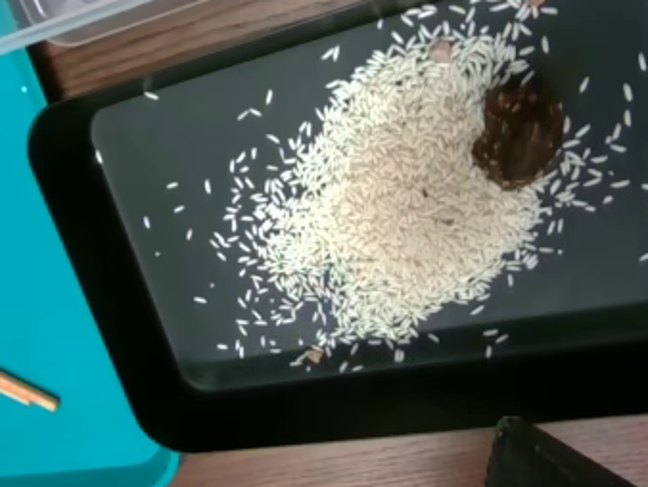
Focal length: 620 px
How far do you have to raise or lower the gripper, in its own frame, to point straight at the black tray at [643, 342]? 9.3 cm down
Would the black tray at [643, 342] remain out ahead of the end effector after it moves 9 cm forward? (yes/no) Yes
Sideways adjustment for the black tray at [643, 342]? 18.3 cm right
